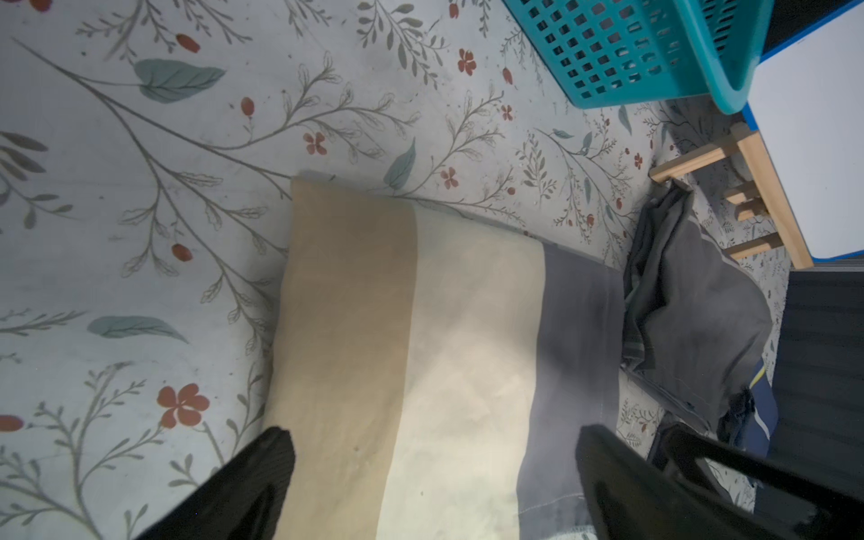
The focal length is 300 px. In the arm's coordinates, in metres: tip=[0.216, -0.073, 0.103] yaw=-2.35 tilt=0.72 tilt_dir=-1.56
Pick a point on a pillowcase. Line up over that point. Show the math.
Pillowcase: pixel (448, 344)
Going straight down, the gripper lands at: (363, 380)
Gap right in the picture ≈ 0.049 m
Gap up in the picture ≈ 0.012 m
Picture right, in the arm's axes = (cos(yaw), sin(yaw)) = (cos(-2.35), sin(-2.35)) = (-0.703, -0.711)
Picture up, in the arm's axes = (-sin(yaw), cos(yaw)) = (0.711, -0.703)
Move = gap right × picture right + gap up × picture up = 0.049 × (-0.703, -0.711) + 0.012 × (0.711, -0.703) = (-0.026, -0.043) m
Goal = tip + move = (0.216, -0.073) + (-0.026, -0.043) = (0.190, -0.116) m
Distance to move = √((-0.026)² + (-0.043)²) = 0.050 m
Already lined up (within 0.02 m)? 0.050 ≥ 0.02, so no
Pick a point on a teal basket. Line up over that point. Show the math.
Teal basket: pixel (622, 51)
Going straight down, the gripper lands at: (363, 380)
Gap right in the picture ≈ 0.167 m
Gap up in the picture ≈ 0.191 m
Picture right, in the arm's axes = (cos(yaw), sin(yaw)) = (cos(-2.35), sin(-2.35)) = (-0.703, -0.711)
Picture up, in the arm's axes = (-sin(yaw), cos(yaw)) = (0.711, -0.703)
Move = gap right × picture right + gap up × picture up = 0.167 × (-0.703, -0.711) + 0.191 × (0.711, -0.703) = (0.018, -0.253) m
Goal = tip + move = (0.216, -0.073) + (0.018, -0.253) = (0.234, -0.326) m
Distance to move = √(0.018² + (-0.253)²) = 0.254 m
Already lined up (within 0.02 m)? 0.254 ≥ 0.02, so no
